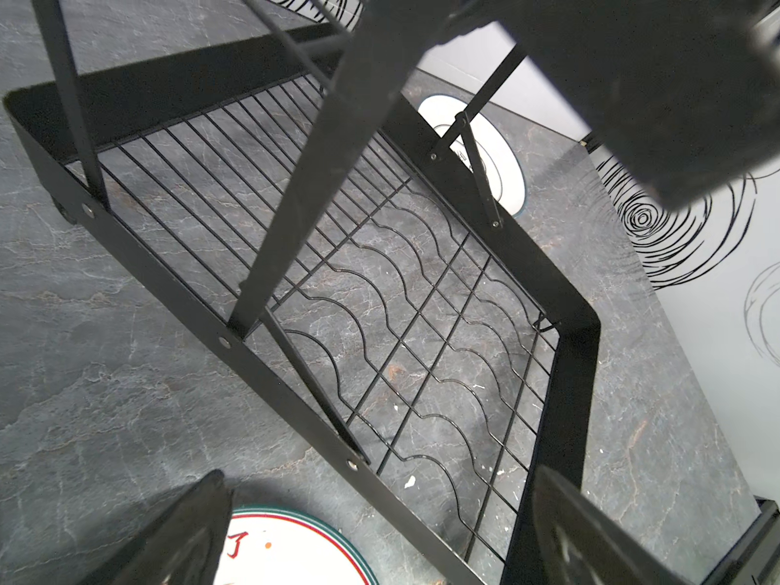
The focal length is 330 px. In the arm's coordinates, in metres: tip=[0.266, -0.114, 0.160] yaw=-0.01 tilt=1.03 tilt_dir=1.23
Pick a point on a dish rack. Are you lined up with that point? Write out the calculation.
Dish rack: pixel (417, 348)
Spot straight below the gripper: (270, 479)
Offset right in the image ≈ 0.114 m
Offset up in the image ≈ 0.099 m
Image right, in the arm's axes = (cos(yaw), sin(yaw)) = (cos(-0.01), sin(-0.01)) = (1.000, -0.010)
Image up, in the arm's axes = (-sin(yaw), cos(yaw)) = (0.010, 1.000)
Move = offset right * image right + offset up * image up = 0.114 * (1.000, -0.010) + 0.099 * (0.010, 1.000) = (0.115, 0.098) m
Goal = tip + move = (0.266, -0.114) + (0.115, 0.098) = (0.381, -0.016) m
Distance to move = sqrt(0.115^2 + 0.098^2) = 0.151 m
Lined up (within 0.02 m)? 0.151 >= 0.02, so no
